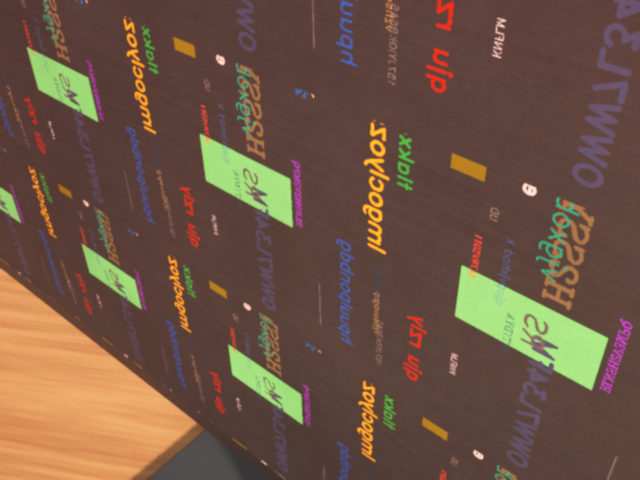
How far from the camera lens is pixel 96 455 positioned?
0.445m

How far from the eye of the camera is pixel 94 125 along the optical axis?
272 mm

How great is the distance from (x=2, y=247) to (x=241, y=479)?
179 mm

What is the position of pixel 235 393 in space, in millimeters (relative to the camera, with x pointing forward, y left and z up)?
(306, 33, -61)

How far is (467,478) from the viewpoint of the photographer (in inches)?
8.91

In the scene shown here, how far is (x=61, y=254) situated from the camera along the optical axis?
0.359 metres

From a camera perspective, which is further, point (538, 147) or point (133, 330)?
point (133, 330)

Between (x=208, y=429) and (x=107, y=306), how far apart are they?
0.237ft

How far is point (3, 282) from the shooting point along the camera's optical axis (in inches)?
22.04

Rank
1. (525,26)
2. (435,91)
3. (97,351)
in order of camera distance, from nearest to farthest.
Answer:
(525,26)
(435,91)
(97,351)

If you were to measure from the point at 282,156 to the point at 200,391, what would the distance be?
6.09 inches

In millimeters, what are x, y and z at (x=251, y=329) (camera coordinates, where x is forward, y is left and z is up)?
(270, 24, -31)

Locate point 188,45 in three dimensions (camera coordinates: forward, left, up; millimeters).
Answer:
(211, 36, 53)

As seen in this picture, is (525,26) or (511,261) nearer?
(525,26)

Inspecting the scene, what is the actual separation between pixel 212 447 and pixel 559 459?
10.91 inches

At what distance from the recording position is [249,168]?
0.221 metres

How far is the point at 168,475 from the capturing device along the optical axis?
1.386 feet

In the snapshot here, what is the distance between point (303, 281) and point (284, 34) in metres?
0.078

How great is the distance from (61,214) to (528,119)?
23.9cm

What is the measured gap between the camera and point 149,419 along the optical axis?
464mm

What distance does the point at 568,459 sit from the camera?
0.192 meters

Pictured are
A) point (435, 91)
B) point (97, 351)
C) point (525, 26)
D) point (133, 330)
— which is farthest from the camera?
point (97, 351)
